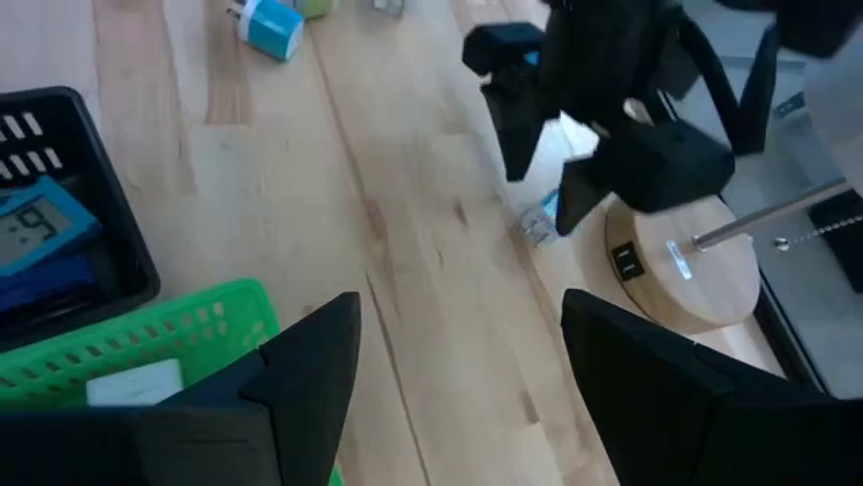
(1) Would translating the gripper in the image's +x direction increase its horizontal distance from the black basket at 51,147? Return a boolean.
Solution: true
(2) Toward the green basket at 205,328, how far does the blue digital clock at 46,222 need to go in each camera direction: left/right, up/down, forward/back?
Solution: right: 79 mm, then down: 52 mm, then forward: 0 mm
(3) Retreating from the black basket at 51,147: gripper down or up in the image?
Solution: down
